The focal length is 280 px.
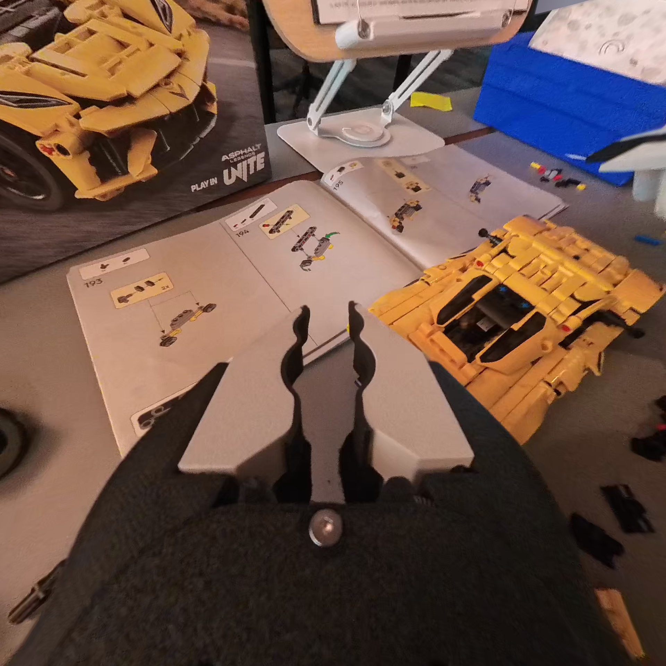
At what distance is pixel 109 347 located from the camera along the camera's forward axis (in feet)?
0.667

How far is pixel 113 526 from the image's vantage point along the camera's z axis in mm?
53

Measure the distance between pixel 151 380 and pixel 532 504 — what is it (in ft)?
0.698

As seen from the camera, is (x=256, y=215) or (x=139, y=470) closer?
(x=139, y=470)

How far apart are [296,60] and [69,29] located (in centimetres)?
294.6

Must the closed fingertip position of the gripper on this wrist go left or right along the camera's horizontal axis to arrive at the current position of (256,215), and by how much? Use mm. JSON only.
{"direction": "left", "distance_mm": 80}

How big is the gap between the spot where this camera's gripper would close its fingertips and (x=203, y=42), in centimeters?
25.8

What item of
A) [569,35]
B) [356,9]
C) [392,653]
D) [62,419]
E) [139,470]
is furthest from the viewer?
[569,35]

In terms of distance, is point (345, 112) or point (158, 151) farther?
point (345, 112)

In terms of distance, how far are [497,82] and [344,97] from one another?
239.2 centimetres

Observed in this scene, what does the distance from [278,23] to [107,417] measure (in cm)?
32.7

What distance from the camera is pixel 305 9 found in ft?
0.761

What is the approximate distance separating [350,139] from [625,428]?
0.448m

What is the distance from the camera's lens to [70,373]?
195mm

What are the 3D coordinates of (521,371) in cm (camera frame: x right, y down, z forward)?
(10.9, 2.2, 16.2)

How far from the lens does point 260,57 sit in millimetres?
1465

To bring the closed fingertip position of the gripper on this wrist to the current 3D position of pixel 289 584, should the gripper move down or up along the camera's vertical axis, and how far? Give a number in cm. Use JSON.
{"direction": "down", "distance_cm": 5.3}

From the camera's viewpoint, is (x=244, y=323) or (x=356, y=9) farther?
(x=356, y=9)

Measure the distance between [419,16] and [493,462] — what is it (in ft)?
1.321

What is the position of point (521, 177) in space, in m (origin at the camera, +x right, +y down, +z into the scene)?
(0.266, -0.219, 0.394)

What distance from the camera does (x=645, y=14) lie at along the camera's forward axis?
1.301 ft

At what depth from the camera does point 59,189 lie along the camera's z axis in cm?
22.1

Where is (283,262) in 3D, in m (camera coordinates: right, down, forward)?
(-0.046, -0.066, 0.259)

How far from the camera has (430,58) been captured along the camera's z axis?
0.365 meters

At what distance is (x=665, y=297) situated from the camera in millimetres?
275

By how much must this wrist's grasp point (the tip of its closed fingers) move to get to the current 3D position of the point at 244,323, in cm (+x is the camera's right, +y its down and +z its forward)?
(-7.1, 0.7, 7.1)

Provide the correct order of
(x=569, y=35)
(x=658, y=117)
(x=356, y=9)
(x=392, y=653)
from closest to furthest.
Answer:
(x=392, y=653), (x=356, y=9), (x=658, y=117), (x=569, y=35)
